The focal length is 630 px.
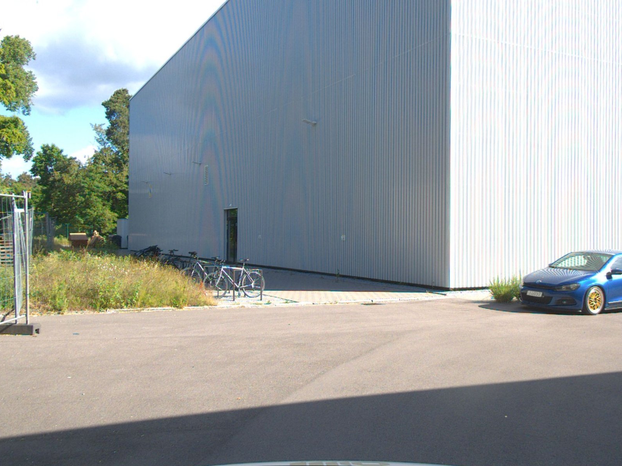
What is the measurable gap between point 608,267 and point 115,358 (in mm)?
11228

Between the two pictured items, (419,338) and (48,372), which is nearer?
(48,372)

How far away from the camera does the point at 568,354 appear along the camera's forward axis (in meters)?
8.87

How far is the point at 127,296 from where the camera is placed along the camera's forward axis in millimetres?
13616

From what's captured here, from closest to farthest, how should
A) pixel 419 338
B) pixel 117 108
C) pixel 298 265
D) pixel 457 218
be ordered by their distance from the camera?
pixel 419 338, pixel 457 218, pixel 298 265, pixel 117 108

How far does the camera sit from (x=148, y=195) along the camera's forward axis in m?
54.5

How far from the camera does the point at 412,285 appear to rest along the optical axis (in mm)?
20044

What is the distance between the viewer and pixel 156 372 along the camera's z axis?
6.85 m

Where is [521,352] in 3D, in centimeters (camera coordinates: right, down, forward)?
(296, 160, 887)

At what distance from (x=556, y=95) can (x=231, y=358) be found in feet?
53.4

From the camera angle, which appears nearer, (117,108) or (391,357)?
(391,357)

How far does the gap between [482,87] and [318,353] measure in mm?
13081

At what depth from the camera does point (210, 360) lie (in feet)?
25.0

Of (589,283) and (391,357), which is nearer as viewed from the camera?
(391,357)

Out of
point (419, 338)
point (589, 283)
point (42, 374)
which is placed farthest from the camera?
point (589, 283)

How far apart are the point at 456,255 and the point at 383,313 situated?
5.92 metres

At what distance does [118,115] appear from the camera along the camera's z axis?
253 ft

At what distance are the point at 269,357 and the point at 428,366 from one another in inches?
76.6

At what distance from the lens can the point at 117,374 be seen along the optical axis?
269 inches

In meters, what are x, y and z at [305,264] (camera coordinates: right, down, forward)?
(-0.24, 1.28, 26.72)

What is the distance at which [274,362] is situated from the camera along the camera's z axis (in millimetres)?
7723

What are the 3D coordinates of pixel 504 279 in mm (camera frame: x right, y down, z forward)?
(5905, 1341, 19167)

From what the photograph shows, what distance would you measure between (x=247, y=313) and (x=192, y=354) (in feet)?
16.1
